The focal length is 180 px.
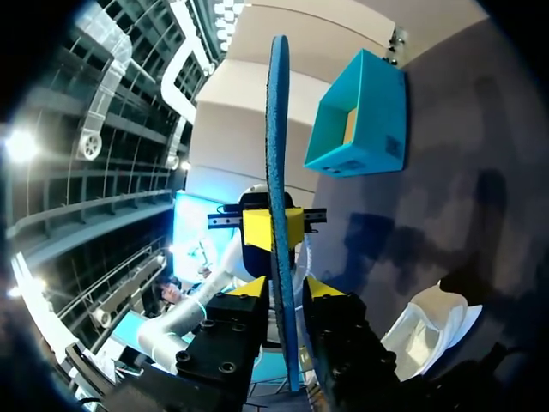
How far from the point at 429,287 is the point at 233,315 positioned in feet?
0.976

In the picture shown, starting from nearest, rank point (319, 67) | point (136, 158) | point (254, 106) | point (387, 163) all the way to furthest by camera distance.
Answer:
point (387, 163) → point (254, 106) → point (319, 67) → point (136, 158)

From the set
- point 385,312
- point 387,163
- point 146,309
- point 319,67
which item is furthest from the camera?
point 146,309

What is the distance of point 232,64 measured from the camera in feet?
4.709

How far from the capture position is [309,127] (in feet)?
5.023

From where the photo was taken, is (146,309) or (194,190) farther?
(146,309)

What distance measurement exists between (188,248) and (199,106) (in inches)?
56.27

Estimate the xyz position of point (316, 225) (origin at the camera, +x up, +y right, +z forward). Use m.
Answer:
(-0.062, 0.134, 0.785)

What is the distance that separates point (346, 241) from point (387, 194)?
20.0 cm

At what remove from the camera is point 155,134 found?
434.5 cm

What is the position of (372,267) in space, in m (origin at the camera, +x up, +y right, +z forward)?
(-0.129, 0.198, 0.367)

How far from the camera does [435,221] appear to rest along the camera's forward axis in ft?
0.747

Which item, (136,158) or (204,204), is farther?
(136,158)

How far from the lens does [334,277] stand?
0.524m

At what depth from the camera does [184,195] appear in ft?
4.928

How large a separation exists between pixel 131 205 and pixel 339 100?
648.9 centimetres

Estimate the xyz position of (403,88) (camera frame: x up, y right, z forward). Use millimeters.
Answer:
(315, 301, 311)

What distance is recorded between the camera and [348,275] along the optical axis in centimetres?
45.4

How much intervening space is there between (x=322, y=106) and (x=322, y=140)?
15.3cm

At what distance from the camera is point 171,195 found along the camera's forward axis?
605.9 cm

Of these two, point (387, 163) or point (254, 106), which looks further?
point (254, 106)

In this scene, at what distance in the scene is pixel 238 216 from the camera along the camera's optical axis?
0.629 ft

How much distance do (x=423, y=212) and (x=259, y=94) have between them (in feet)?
5.561
